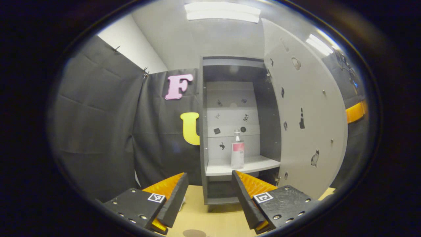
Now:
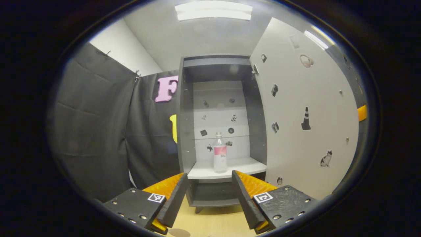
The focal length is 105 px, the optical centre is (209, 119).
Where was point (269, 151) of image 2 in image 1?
[282, 148]
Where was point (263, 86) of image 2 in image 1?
[276, 88]
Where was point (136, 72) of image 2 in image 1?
[144, 69]
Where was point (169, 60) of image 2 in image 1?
[176, 59]
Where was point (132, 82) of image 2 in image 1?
[140, 79]
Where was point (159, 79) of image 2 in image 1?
[169, 77]
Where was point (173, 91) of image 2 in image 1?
[183, 89]
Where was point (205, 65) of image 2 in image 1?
[223, 65]
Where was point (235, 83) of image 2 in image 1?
[247, 84]
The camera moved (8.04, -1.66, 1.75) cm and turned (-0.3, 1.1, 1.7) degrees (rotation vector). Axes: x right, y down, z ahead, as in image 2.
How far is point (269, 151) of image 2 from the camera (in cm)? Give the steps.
Match in image 1: (282, 148)
Lens distortion: too large to triangulate
Depth by eye ≈ 37.1 cm
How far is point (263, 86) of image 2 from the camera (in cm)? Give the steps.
Match in image 1: (276, 88)
Lens distortion: too large to triangulate
Depth by eye ≈ 39.9 cm
